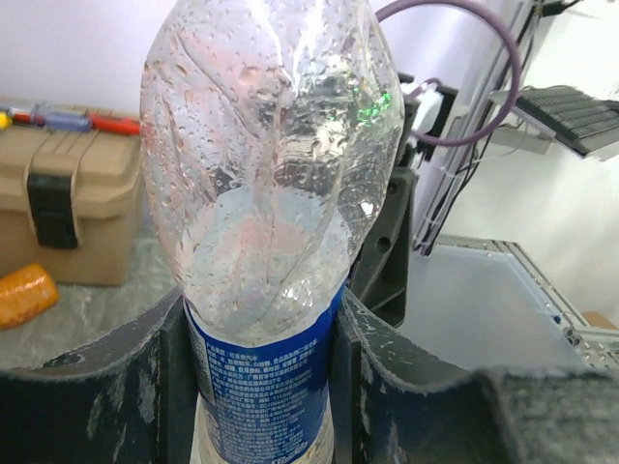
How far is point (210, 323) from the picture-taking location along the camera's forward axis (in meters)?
0.097

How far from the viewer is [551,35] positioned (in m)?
0.859

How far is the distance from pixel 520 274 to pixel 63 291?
2.958ft

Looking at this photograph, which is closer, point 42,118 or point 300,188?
point 300,188

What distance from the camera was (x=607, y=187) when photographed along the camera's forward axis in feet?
3.757

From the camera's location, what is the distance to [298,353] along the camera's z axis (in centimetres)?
10.6

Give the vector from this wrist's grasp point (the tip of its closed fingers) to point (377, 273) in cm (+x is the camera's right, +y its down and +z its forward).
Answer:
(5.4, 0.5, 9.4)

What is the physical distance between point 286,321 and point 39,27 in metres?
0.744

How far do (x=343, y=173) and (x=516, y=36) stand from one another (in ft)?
2.432

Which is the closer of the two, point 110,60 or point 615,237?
point 110,60

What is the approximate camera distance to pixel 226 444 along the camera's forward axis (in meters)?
0.119

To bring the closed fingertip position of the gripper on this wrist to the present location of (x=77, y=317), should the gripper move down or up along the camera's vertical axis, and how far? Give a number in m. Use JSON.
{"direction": "down", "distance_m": 0.104}

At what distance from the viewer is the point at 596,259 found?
1.290m

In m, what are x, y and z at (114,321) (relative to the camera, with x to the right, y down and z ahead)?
(-0.283, 0.130, 0.587)

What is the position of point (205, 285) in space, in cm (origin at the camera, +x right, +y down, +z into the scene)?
(-2.4, 1.2, 9.6)

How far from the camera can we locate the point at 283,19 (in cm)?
8.3

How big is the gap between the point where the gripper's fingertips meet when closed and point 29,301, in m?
0.534

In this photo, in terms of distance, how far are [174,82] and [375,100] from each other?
0.148ft

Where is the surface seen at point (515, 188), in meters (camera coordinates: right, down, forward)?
(0.516, -0.110, 1.074)

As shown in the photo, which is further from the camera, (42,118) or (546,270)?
(546,270)

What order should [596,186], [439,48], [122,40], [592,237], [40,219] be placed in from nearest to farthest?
[40,219], [122,40], [439,48], [596,186], [592,237]

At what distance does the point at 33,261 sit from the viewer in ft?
1.889

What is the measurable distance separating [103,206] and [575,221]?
1.205 metres

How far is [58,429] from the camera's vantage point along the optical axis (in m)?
0.037

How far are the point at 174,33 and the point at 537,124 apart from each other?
684 millimetres

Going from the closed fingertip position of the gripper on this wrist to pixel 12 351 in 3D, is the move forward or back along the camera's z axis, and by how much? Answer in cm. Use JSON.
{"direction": "forward", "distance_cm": 36.2}

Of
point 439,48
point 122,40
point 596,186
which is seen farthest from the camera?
point 596,186
